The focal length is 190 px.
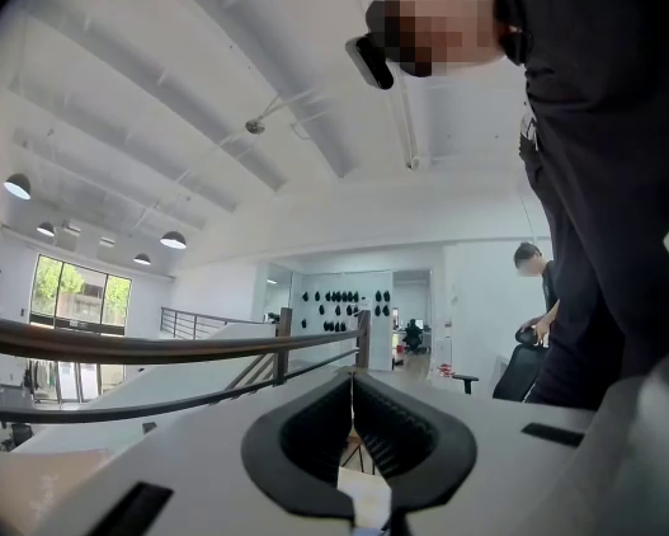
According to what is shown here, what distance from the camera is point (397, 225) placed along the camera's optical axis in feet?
8.661

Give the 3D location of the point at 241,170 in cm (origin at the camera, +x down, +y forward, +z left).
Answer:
(-175.0, 314.5, 167.6)

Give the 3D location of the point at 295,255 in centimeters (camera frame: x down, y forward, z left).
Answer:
(-21.0, 329.1, 67.7)

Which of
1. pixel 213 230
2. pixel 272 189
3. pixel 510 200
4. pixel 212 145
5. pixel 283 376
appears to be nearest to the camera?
pixel 283 376

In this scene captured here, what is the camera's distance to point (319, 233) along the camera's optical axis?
313.9cm

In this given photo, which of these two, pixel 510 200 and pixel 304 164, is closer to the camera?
pixel 510 200

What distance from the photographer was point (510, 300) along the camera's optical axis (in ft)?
6.024

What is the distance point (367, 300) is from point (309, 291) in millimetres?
1551

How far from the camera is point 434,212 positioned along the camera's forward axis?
245.3cm

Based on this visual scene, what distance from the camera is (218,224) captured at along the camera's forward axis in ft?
14.513

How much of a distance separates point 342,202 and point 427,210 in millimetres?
1363

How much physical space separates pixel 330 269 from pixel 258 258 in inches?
71.84

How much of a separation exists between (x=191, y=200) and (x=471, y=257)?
5416mm

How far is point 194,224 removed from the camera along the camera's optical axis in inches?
172.45

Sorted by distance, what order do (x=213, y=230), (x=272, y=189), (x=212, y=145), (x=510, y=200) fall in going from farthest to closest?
(x=213, y=230), (x=272, y=189), (x=212, y=145), (x=510, y=200)

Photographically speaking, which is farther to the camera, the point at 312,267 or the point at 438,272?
the point at 312,267

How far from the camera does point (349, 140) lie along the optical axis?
2.575m

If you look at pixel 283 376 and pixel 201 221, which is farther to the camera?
pixel 201 221

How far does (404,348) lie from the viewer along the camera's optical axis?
15.561 ft

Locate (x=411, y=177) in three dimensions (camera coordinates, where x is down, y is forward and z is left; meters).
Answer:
(-1.450, 2.748, -1.193)

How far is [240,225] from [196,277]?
199.9 centimetres

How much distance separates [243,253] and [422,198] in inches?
134.63

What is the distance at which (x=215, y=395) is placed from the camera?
25.02 inches
